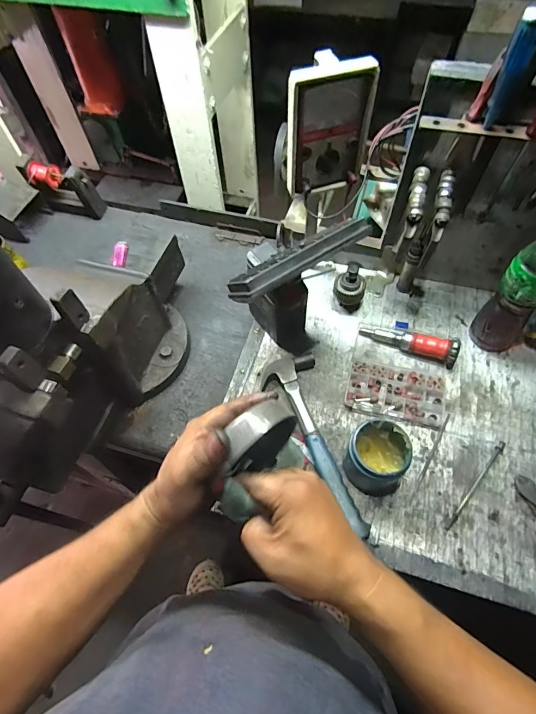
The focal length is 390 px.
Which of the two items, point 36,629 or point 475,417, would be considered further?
point 475,417

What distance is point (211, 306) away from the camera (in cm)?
88.1

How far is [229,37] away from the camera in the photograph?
925 millimetres

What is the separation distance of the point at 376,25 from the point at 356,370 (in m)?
2.067

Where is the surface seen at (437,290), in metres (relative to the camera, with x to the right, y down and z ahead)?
(0.366, -0.144, 0.840)

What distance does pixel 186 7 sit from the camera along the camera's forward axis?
71.5 centimetres

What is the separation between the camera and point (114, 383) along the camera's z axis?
2.256ft

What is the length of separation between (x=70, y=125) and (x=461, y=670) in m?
1.768

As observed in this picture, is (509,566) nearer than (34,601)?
No

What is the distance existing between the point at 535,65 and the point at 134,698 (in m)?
0.738

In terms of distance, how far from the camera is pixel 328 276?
2.857 ft

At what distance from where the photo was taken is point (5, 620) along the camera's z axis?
0.322 meters

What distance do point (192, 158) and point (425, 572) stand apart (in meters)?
1.023

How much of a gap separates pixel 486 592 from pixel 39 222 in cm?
125.6

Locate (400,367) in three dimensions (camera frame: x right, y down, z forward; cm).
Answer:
(25.4, 1.9, 74.8)

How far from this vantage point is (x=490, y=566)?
0.575 meters

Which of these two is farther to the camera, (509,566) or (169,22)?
(169,22)

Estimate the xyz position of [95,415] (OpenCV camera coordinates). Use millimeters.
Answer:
(-302, 103, 680)

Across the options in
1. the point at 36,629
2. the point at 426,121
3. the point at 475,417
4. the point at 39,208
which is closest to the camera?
the point at 36,629

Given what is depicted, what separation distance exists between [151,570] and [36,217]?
3.837ft

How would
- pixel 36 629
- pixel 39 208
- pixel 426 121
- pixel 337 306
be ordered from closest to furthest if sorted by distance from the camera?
pixel 36 629
pixel 426 121
pixel 337 306
pixel 39 208

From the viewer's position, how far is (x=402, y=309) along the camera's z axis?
0.818 m

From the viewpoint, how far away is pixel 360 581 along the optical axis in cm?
30.3
